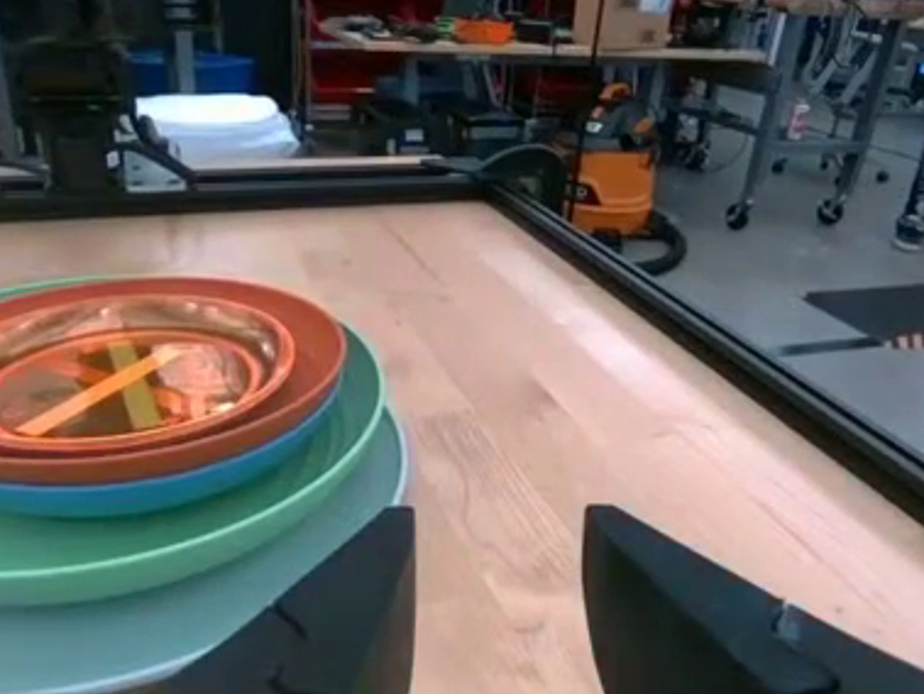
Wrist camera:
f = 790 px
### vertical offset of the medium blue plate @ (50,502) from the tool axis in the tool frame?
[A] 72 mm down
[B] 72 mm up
[A]

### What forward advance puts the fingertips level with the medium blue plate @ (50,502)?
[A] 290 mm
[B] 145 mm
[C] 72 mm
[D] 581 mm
[B]

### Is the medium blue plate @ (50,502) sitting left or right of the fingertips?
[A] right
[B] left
[B]

